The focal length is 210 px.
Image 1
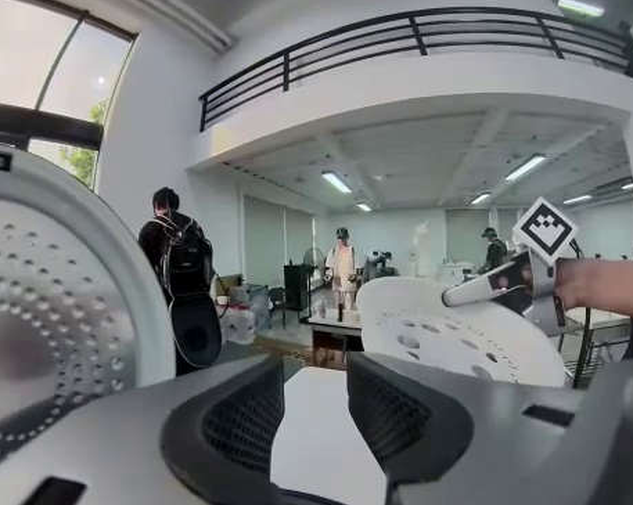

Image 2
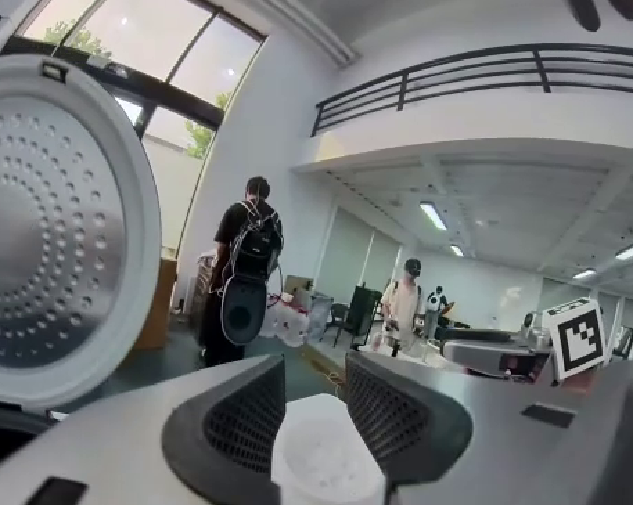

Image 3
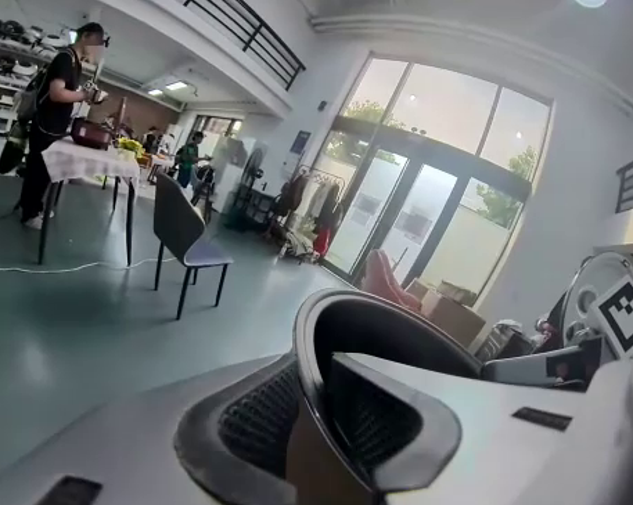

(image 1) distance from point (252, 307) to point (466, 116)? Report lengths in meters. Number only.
3.86

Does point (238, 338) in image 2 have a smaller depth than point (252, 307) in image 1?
Yes

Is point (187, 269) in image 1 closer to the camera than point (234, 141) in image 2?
Yes

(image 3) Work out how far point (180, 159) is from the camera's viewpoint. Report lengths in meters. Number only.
3.54

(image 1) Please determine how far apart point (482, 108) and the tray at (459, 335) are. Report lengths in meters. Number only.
2.66

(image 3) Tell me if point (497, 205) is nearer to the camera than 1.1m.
No

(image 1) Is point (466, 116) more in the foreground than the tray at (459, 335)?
No

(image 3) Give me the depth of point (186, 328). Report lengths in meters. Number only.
1.09

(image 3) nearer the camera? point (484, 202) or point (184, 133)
point (484, 202)

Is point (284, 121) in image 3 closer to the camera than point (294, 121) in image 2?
No

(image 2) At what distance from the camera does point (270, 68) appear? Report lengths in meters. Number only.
2.55

